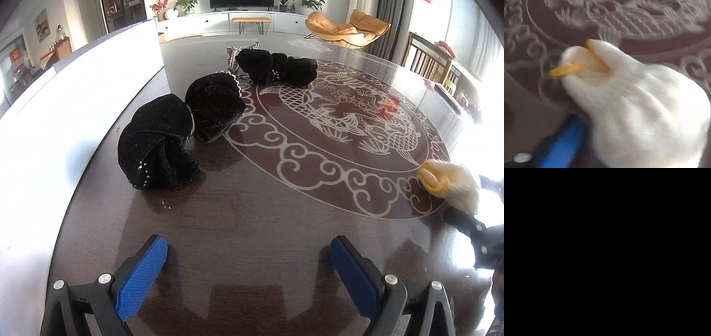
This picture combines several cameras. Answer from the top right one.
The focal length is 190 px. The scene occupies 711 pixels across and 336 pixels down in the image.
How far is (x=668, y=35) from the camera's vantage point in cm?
15.1

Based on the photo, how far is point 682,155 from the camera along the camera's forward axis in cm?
8.5

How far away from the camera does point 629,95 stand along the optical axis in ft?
0.331

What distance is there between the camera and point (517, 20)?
184 mm

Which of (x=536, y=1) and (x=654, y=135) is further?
(x=536, y=1)

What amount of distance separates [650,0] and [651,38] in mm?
50

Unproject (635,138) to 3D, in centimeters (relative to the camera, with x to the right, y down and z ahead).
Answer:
(1.3, 2.6, 8.9)

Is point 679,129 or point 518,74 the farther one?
point 518,74

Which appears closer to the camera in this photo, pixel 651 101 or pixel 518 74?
pixel 651 101

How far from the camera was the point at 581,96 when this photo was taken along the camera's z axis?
0.369 feet

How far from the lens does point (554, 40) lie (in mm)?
163

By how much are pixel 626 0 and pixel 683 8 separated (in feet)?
0.185

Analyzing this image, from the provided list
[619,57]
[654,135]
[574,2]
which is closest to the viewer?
[654,135]

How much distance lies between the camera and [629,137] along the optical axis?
0.090m

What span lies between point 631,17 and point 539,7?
0.101 metres

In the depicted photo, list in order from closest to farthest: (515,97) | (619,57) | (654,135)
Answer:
(654,135)
(619,57)
(515,97)

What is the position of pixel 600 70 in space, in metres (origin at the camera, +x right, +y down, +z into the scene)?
(-0.004, -0.008, 0.119)

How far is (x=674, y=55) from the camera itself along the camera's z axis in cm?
14.2

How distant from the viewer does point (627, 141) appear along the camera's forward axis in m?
0.090

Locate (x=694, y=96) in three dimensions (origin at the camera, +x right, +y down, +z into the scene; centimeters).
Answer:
(4.7, 0.7, 9.9)

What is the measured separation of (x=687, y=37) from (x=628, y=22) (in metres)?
0.053

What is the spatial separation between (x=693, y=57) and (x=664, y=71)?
0.048m
